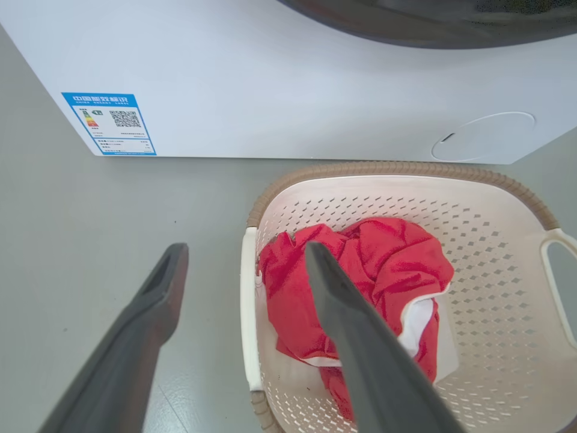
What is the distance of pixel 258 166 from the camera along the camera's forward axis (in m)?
0.406

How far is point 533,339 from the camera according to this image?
30.2cm

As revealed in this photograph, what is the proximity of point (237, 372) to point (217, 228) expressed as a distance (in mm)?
171

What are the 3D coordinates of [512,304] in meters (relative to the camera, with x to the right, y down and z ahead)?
(0.227, 0.090, 0.321)

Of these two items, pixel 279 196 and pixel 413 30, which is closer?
pixel 413 30

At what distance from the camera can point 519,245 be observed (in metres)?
0.314

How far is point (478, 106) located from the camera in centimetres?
31.4

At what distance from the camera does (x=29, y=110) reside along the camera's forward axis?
14.56 inches

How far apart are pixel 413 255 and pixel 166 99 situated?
293 mm

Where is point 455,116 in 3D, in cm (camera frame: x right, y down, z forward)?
(17.8, -10.8, 32.9)

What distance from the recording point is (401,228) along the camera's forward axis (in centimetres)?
34.3

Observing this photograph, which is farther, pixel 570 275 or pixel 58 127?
pixel 570 275

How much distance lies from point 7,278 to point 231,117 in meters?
0.330

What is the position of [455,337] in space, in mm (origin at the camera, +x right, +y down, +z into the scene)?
(194, 141, 365)

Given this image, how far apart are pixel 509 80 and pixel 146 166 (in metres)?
0.411

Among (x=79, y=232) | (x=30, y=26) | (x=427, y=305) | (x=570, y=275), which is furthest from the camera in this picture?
(x=570, y=275)

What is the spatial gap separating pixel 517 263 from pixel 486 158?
18.2 cm

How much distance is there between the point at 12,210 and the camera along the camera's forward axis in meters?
0.329

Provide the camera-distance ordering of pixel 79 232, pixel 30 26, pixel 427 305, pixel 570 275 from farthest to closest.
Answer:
1. pixel 570 275
2. pixel 79 232
3. pixel 427 305
4. pixel 30 26

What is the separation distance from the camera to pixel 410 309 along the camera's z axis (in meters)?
0.287

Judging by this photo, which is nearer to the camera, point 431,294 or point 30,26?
point 30,26

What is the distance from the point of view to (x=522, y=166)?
491mm

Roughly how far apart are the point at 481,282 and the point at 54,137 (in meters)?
0.572
